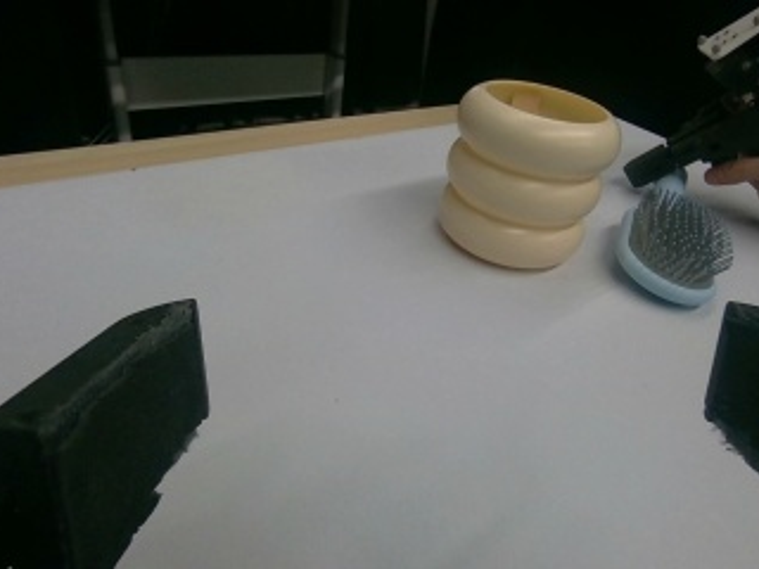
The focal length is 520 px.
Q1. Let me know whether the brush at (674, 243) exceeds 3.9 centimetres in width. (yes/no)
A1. Yes.

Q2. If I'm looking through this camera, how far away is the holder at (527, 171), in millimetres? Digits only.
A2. 297

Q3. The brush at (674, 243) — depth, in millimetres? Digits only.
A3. 335

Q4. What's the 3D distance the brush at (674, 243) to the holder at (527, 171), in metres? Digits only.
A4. 0.118

